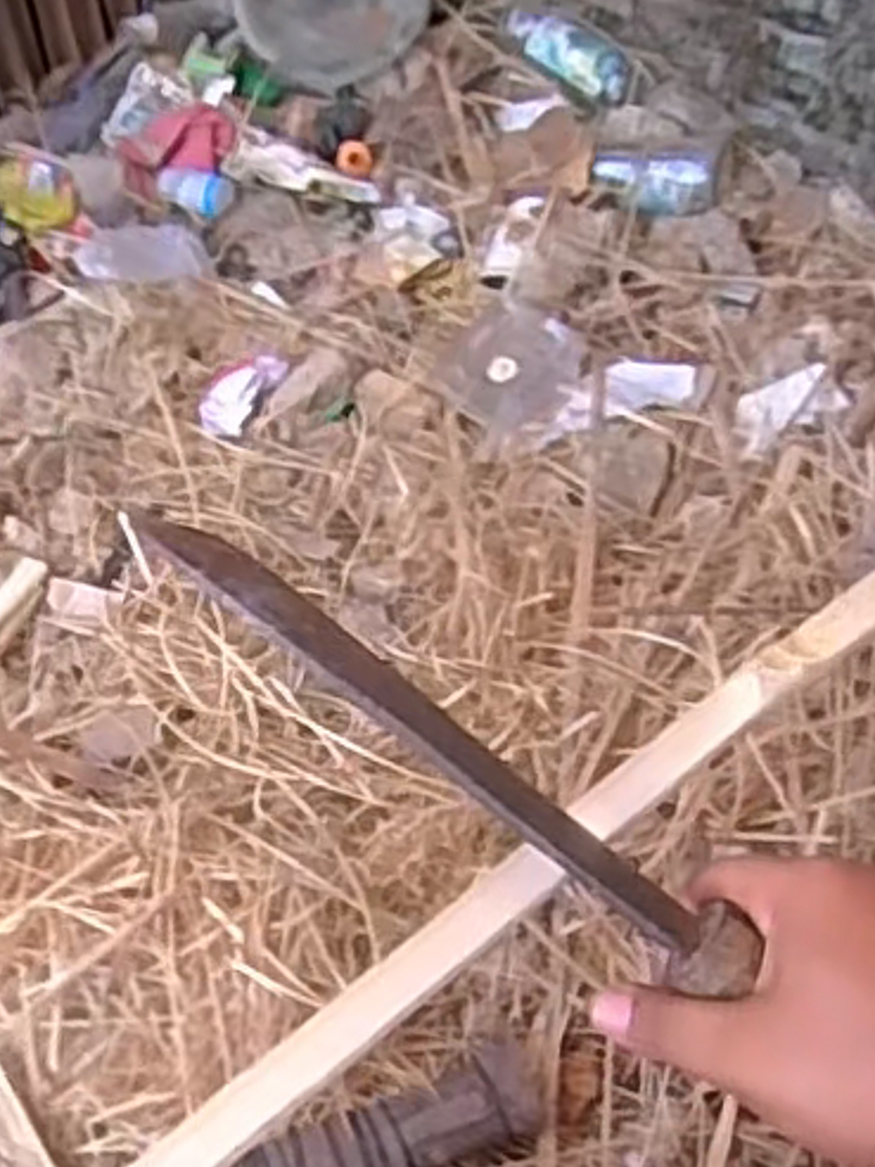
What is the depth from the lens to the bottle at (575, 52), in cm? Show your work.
Edge pixels: (509, 13), (626, 96)
True size across the view ≈ 14.5 cm
Size in pixels = √((626 − 509)² + (96 − 13)²) = 143 px
Focal length ≈ 1370 px
Distance from the camera = focal length × true size ÷ size in pixels = 1370 × 14.5 ÷ 143 = 138.9 cm
